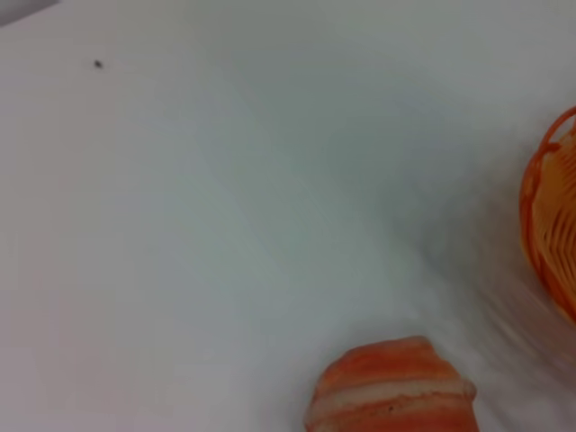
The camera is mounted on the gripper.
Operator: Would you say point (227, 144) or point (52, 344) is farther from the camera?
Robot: point (227, 144)
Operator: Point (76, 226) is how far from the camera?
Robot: approx. 9.9 inches
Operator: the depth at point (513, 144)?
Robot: approx. 11.5 inches
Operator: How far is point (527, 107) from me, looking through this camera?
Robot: approx. 12.0 inches
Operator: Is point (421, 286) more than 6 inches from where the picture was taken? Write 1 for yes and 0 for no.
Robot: 1
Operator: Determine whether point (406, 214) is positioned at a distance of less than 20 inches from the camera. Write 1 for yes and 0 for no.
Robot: 1
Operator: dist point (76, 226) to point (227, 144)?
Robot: approx. 3.3 inches
